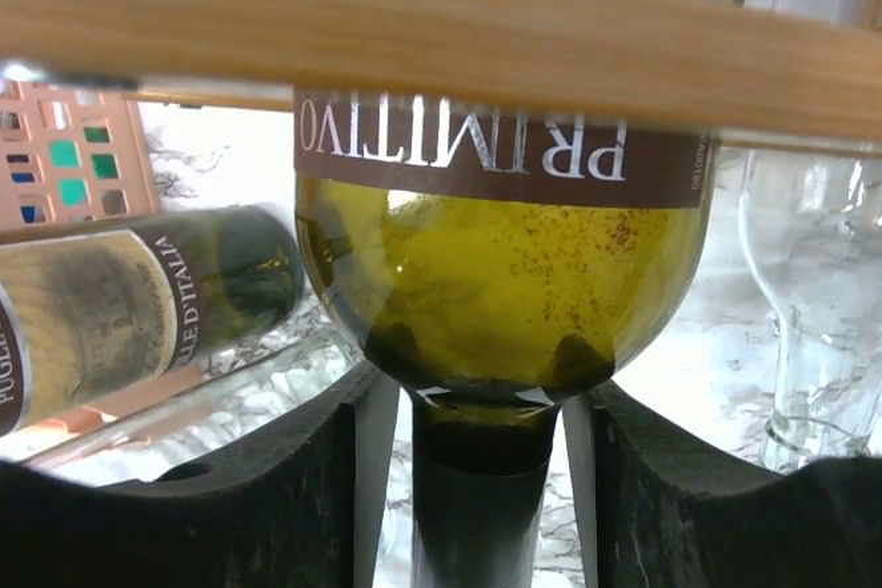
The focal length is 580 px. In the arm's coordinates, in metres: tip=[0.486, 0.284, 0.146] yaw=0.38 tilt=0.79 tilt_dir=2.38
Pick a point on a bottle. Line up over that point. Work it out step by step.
Bottle: at (81, 306)
Spot straight below the gripper: (482, 362)
Gap right in the image ≈ -0.161 m
Gap up in the image ≈ 0.004 m
Image right, in the arm's axes = (cos(yaw), sin(yaw)) = (cos(0.38), sin(0.38)) = (0.929, 0.371)
Image up, in the arm's axes = (-sin(yaw), cos(yaw)) = (-0.371, 0.929)
Move = gap right · image right + gap up · image up = -0.161 · (0.929, 0.371) + 0.004 · (-0.371, 0.929) = (-0.151, -0.056) m
New position = tip + move = (0.486, 0.284) + (-0.151, -0.056) = (0.335, 0.228) m
Distance to move = √((-0.151)² + (-0.056)²) = 0.161 m
Already lined up (within 0.02 m)? 0.161 ≥ 0.02, so no
